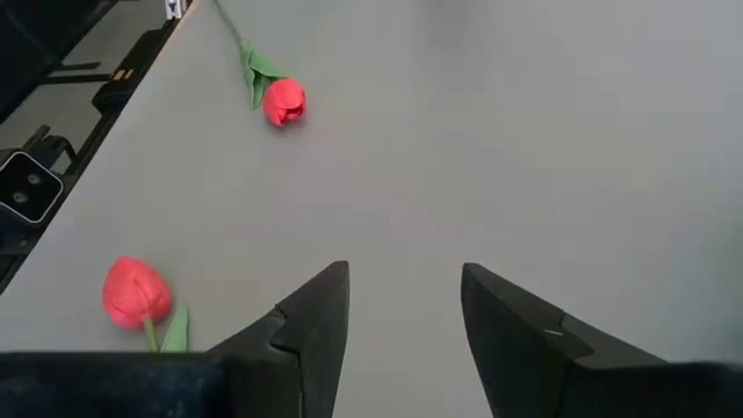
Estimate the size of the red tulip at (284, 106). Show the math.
Actual span: about 4.2 cm
Edge pixels: (284, 78), (284, 124)
Span in the image = 124 - 78 = 46 px
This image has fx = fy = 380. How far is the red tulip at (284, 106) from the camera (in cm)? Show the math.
Depth = focal length * actual span / span in the image = 380 * 4.2 / 46 = 34.7 cm
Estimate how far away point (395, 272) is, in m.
0.245
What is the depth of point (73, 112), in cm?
162.2
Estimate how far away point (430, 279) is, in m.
0.240
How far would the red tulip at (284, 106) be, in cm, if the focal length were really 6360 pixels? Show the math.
Depth = focal length * actual span / span in the image = 6360 * 4.2 / 46 = 580.7 cm
